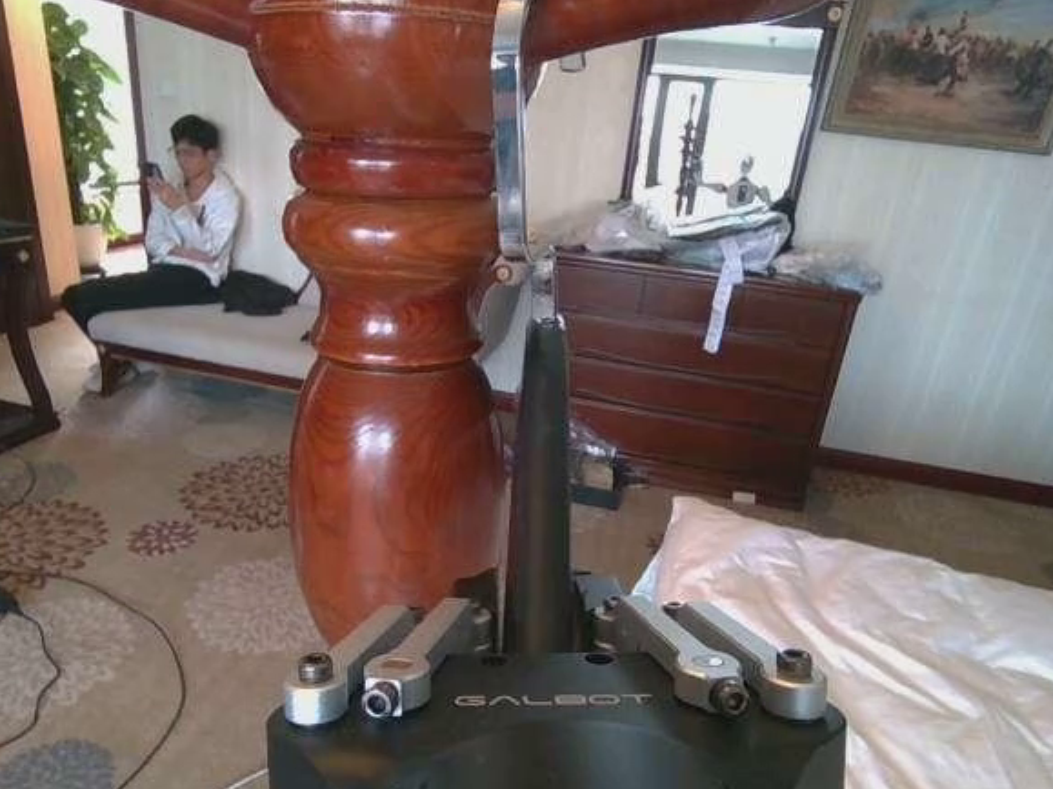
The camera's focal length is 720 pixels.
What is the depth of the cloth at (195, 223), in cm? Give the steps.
Actual span: about 40.8 cm
Opposite edges: (151, 214), (233, 231)
Apparent span = sqrt((233 - 151)^2 + (231 - 214)^2) = 84 px
Depth = focal length * actual span / apparent span = 720 * 40.8 / 84 = 349.7 cm
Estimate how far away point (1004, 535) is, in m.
2.834
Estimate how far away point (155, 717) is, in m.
1.647
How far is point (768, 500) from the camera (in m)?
2.913
